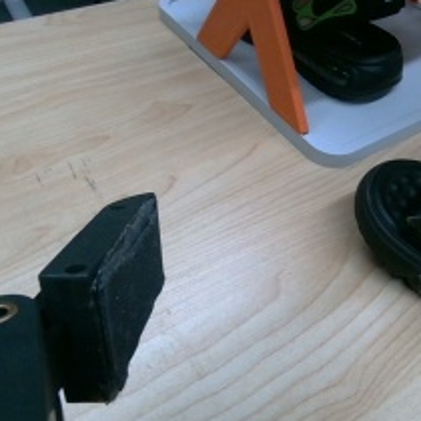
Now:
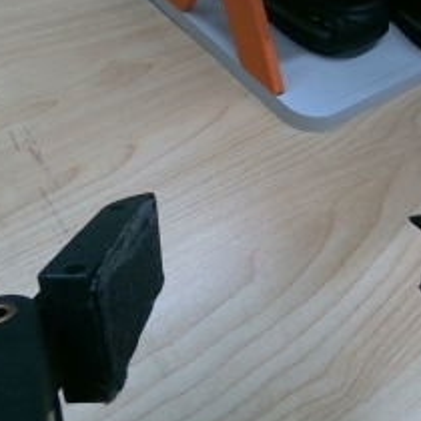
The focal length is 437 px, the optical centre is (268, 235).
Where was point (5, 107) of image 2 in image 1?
[64, 141]
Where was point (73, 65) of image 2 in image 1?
[122, 105]
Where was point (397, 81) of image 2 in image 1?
[411, 123]
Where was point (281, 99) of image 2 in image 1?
[305, 138]
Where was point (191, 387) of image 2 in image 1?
[223, 388]
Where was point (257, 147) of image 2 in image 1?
[283, 180]
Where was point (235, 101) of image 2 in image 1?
[264, 139]
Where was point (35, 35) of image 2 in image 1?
[90, 78]
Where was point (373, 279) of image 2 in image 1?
[385, 300]
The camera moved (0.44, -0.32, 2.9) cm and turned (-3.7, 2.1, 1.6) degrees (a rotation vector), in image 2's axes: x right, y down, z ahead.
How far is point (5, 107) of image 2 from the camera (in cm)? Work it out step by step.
Match in image 1: (64, 141)
Lens distortion: small
Corrected for the turn = (64, 141) rotated by (3.7, -2.1, -1.6) degrees = (38, 115)
Disparity in x = 38 - 5 = 33 px
Pixels from centre = 38 - 268 = -230 px
Depth = (focal length * move right - pixels from centre * move ahead) / disparity = (437 * 0.44 - (-230) * 2.9) / 33 = (192.28 - (-667)) / 33 = 859.28 / 33 = 26.0 cm
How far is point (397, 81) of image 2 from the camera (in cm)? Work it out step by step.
Match in image 1: (411, 123)
Lens distortion: small
Corrected for the turn = (411, 123) rotated by (3.7, -2.1, -1.6) degrees = (392, 90)
Disparity in y = 90 - 81 = 9 px, too small to triangulate
Depth by eye ≈ 29.1 cm
